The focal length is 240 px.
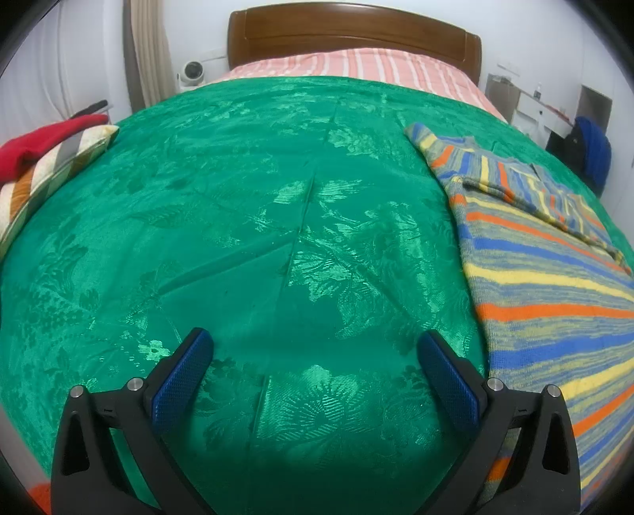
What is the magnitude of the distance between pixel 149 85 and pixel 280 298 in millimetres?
2275

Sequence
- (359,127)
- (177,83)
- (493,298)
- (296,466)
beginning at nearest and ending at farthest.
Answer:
(296,466) < (493,298) < (359,127) < (177,83)

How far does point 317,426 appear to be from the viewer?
0.071 metres

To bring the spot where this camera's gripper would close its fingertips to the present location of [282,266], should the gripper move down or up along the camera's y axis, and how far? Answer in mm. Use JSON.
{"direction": "up", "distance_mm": 33}

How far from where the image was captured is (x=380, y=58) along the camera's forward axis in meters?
1.002

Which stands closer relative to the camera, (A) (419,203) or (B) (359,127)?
(A) (419,203)

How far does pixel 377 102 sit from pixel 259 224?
0.460 meters

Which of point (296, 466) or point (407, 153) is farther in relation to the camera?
point (407, 153)

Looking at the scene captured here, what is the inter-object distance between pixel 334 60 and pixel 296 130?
1.319 meters

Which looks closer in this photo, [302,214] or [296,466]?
[296,466]

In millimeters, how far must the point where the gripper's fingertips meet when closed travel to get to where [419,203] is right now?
109

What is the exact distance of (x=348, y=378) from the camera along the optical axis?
8.3 centimetres

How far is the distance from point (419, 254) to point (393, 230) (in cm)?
2.2

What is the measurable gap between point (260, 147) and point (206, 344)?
19.4 cm

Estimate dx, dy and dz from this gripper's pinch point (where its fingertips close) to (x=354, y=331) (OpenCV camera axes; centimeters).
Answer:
(1.6, -0.7, -3.4)

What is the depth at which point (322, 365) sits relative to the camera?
0.086 m

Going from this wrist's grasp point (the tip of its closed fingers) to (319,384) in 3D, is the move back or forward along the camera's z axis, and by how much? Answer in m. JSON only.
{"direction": "back", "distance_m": 0.049}

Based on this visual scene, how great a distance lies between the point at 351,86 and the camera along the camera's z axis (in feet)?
1.902

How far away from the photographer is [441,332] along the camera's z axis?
9.4cm

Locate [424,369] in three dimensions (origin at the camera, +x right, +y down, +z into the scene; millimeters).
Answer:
(43, 42, 84)

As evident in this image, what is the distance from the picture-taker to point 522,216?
0.157m

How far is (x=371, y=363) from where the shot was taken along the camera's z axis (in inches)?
3.42

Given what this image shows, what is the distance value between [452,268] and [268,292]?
0.317ft

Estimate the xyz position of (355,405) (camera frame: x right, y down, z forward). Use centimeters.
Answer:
(1.4, 5.1, 7.6)

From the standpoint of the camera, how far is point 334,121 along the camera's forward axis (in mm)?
284

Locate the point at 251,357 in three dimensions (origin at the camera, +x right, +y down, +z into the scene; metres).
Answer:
(-0.025, 0.037, 0.087)

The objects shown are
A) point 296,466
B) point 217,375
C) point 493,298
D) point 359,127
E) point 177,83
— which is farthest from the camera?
point 177,83
